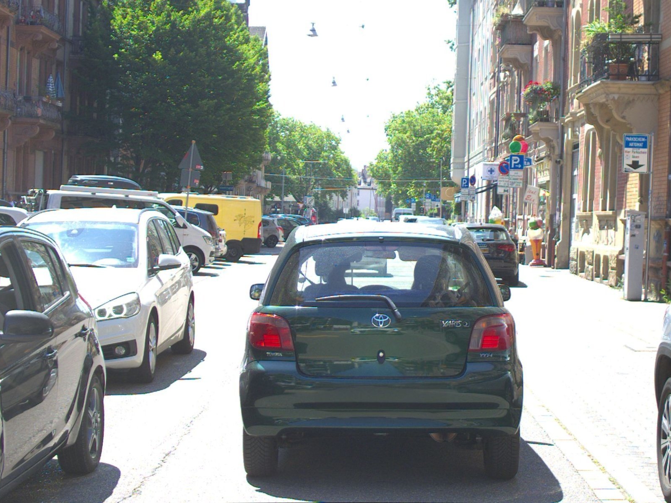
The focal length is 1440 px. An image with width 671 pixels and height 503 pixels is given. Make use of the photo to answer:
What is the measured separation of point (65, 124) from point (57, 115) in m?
2.76

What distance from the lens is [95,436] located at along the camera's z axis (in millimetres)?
8422

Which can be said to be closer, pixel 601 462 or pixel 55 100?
pixel 601 462

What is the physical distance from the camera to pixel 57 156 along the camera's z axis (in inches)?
2518

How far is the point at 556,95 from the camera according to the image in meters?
46.9

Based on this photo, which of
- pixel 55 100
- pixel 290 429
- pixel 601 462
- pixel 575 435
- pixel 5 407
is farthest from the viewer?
pixel 55 100

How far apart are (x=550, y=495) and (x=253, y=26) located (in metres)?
68.8

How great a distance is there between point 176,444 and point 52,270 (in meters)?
2.23

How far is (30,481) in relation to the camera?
7.13 meters

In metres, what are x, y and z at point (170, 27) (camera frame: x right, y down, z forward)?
(-7.03, -9.48, 61.13)

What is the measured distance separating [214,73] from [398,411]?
54.6 m

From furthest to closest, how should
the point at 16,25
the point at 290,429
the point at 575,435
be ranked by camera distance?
the point at 16,25 → the point at 575,435 → the point at 290,429

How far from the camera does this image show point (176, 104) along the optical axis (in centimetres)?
6122

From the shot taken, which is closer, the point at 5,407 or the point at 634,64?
the point at 5,407

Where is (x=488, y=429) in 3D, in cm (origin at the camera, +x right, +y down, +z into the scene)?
(82, 95, 773)

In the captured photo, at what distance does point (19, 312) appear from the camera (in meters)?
7.51

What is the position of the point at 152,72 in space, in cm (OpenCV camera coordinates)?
(-903, -877, 7090)

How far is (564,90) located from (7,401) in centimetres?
3934

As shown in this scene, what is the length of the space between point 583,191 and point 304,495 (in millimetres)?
36177

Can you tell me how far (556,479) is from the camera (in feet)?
28.0

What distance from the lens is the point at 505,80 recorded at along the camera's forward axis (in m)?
70.6

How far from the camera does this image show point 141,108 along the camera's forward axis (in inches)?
2577
